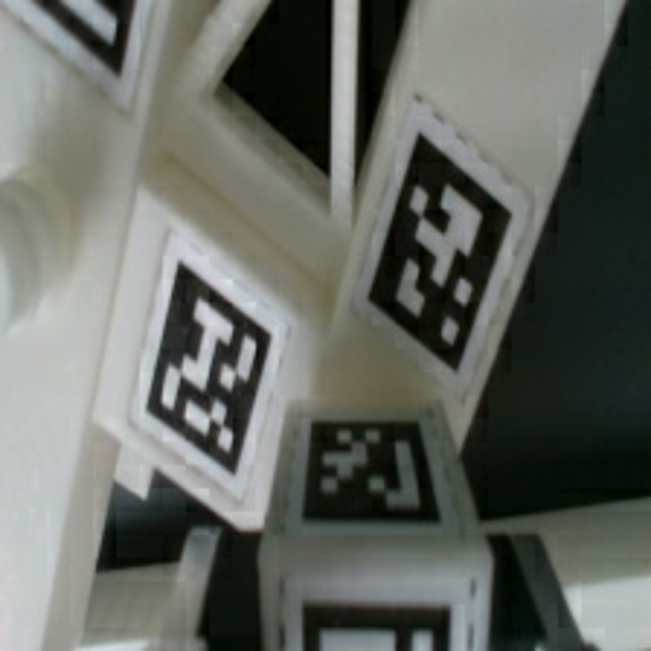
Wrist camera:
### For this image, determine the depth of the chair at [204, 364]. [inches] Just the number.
3.6

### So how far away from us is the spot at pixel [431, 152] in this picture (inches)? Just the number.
3.3

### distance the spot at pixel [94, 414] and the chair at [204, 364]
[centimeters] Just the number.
2.4

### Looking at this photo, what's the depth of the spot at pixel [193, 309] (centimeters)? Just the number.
8.9

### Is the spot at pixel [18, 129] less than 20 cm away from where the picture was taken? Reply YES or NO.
YES

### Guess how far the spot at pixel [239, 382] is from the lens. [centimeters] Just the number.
9.1

